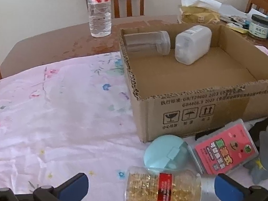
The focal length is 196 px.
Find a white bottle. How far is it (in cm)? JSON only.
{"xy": [193, 44], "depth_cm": 33.0}
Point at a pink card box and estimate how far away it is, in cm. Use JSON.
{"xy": [224, 150], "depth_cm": 22.5}
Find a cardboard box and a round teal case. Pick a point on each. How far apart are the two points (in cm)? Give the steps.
Cardboard box: at (206, 112), depth ≈ 23.9 cm
Round teal case: at (166, 153), depth ≈ 22.2 cm
Difference across the image ≈ 7.1 cm
Depth difference = 23.9 − 22.2 = 1.7 cm
Total distance = √(difference across the image² + depth difference²) = √(7.1² + 1.7²) = 7.3 cm
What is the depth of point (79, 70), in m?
0.372
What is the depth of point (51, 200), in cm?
7.8
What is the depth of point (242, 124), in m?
0.238
